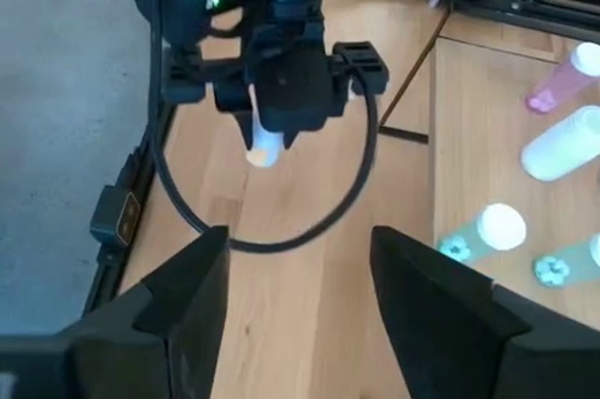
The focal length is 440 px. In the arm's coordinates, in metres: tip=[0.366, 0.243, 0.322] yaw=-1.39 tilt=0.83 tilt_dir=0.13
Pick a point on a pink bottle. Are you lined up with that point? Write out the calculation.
Pink bottle: pixel (587, 65)
Spot straight below the gripper: (246, 356)
Offset right in the picture: about 0.236 m
Offset up in the picture: about 0.181 m
Picture right, in the arm's axes = (cos(yaw), sin(yaw)) = (cos(-1.39), sin(-1.39)) = (0.180, -0.984)
Picture up, in the arm's axes = (-sin(yaw), cos(yaw)) = (0.984, 0.180)
Move = offset right * picture right + offset up * picture up = 0.236 * (0.180, -0.984) + 0.181 * (0.984, 0.180) = (0.221, -0.200) m
New position = tip + move = (0.366, 0.243) + (0.221, -0.200) = (0.587, 0.043) m
Distance to move = sqrt(0.221^2 + (-0.200)^2) = 0.298 m
Lined up (within 0.02 m)? 0.298 >= 0.02, so no
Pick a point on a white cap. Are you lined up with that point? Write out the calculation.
White cap: pixel (501, 220)
Spot straight below the gripper: (246, 356)
Offset right in the picture: about 0.140 m
Offset up in the picture: about 0.059 m
Picture right, in the arm's axes = (cos(yaw), sin(yaw)) = (cos(-1.39), sin(-1.39)) = (0.180, -0.984)
Picture up, in the arm's axes = (-sin(yaw), cos(yaw)) = (0.984, 0.180)
Move = offset right * picture right + offset up * picture up = 0.140 * (0.180, -0.984) + 0.059 * (0.984, 0.180) = (0.083, -0.127) m
New position = tip + move = (0.366, 0.243) + (0.083, -0.127) = (0.449, 0.116) m
Distance to move = sqrt(0.083^2 + (-0.127)^2) = 0.152 m
Lined up (within 0.02 m)? 0.152 >= 0.02, so no
